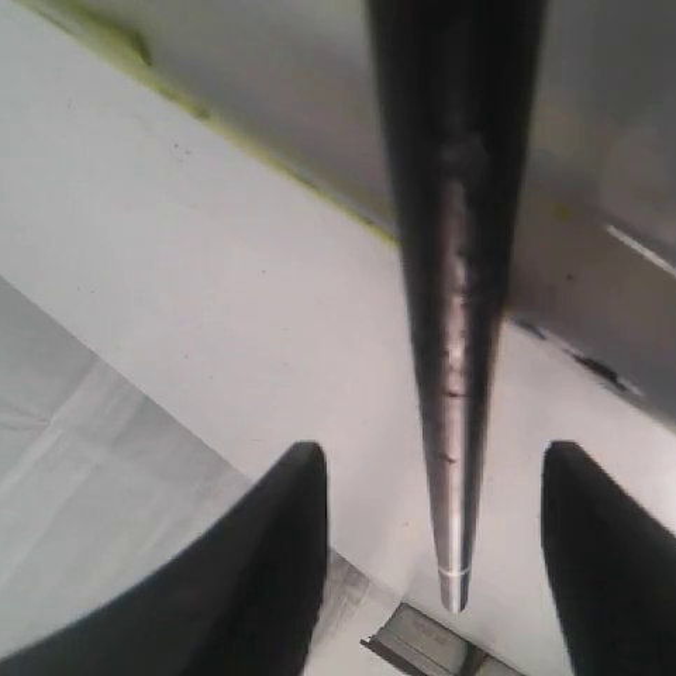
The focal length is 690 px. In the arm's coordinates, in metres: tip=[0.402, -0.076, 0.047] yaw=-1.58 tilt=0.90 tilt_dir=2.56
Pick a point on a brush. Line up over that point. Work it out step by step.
Brush: pixel (455, 282)
Spot straight below the gripper: (516, 372)
Offset right in the picture ≈ -0.006 m
Offset up in the picture ≈ 0.046 m
Picture right, in the arm's axes = (cos(yaw), sin(yaw)) = (cos(-1.58), sin(-1.58)) = (-0.009, -1.000)
Picture up, in the arm's axes = (-sin(yaw), cos(yaw)) = (1.000, -0.009)
Move = offset right * picture right + offset up * picture up = -0.006 * (-0.009, -1.000) + 0.046 * (1.000, -0.009) = (0.046, 0.006) m
Goal = tip + move = (0.402, -0.076) + (0.046, 0.006) = (0.448, -0.070) m
Distance to move = sqrt(0.046^2 + 0.006^2) = 0.046 m
Already lined up (within 0.02 m)? 0.046 >= 0.02, so no
